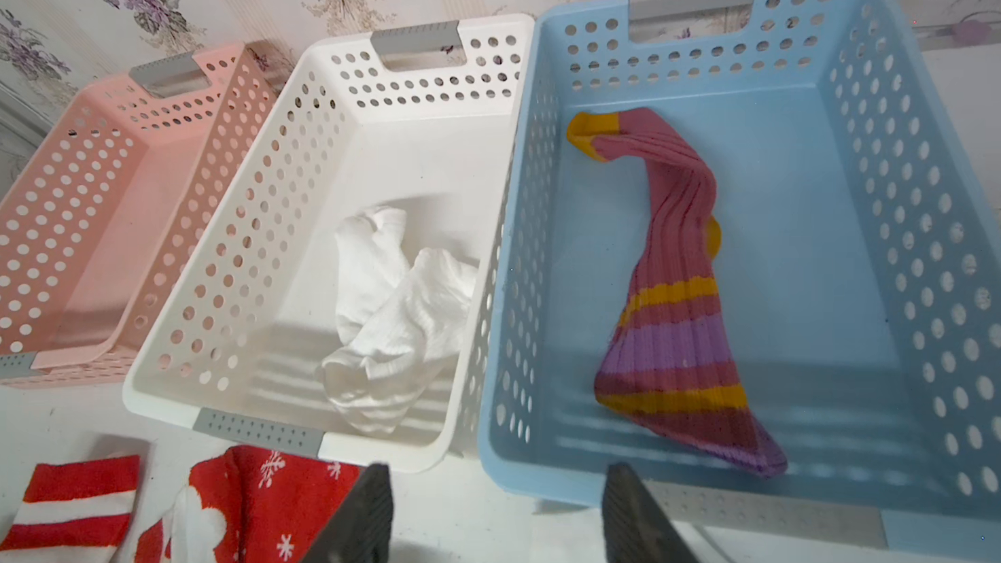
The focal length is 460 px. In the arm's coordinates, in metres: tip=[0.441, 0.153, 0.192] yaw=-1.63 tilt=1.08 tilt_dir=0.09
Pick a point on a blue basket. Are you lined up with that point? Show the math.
Blue basket: pixel (962, 274)
Where the gripper would land if lowered straight down: (582, 534)
Gap right in the picture ≈ 0.180 m
Gap up in the picture ≈ 0.087 m
Picture right, in the arm's axes = (cos(yaw), sin(yaw)) = (cos(-1.63), sin(-1.63)) = (-0.059, -0.998)
Picture up, in the arm's axes = (-sin(yaw), cos(yaw)) = (0.998, -0.059)
Move = gap right * picture right + gap up * picture up = 0.180 * (-0.059, -0.998) + 0.087 * (0.998, -0.059) = (0.076, -0.185) m
New position = tip + move = (0.441, 0.153) + (0.076, -0.185) = (0.517, -0.032) m
Length of the move = sqrt(0.076^2 + (-0.185)^2) = 0.200 m
Lined up (within 0.02 m)? 0.200 >= 0.02, so no
